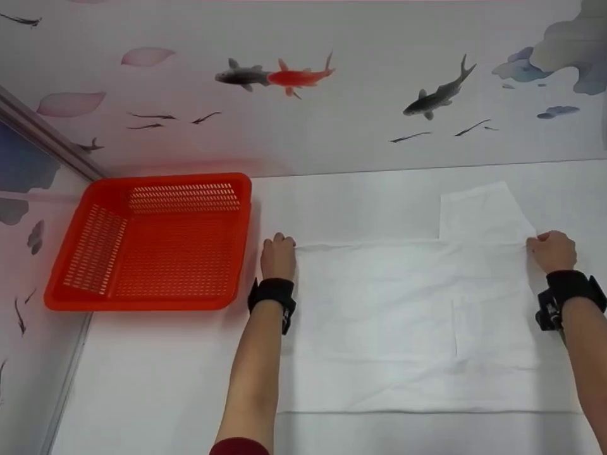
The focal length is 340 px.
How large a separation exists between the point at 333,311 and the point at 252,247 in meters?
0.213

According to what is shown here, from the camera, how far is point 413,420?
520 millimetres

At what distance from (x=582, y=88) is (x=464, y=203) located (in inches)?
10.46

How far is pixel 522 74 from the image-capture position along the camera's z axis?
1.619 ft

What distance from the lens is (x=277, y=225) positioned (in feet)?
2.373

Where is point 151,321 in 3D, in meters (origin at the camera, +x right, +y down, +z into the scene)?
(-0.297, 0.185, 0.698)

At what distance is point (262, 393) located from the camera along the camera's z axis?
14.57 inches

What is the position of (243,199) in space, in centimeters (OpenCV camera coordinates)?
(-11.3, -5.4, 65.4)

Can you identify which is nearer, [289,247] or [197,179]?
[289,247]

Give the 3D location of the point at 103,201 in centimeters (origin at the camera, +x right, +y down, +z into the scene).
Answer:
(-40.7, -5.2, 73.2)

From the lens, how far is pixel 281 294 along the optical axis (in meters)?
0.531

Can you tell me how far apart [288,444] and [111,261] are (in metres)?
0.511

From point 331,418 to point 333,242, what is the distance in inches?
12.22

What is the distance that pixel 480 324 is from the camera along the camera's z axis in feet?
1.815

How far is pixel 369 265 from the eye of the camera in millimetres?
644

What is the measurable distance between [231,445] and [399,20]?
1.935 feet

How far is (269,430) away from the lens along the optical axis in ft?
1.164

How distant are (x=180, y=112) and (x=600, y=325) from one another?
28.19 inches

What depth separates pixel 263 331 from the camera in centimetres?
44.6
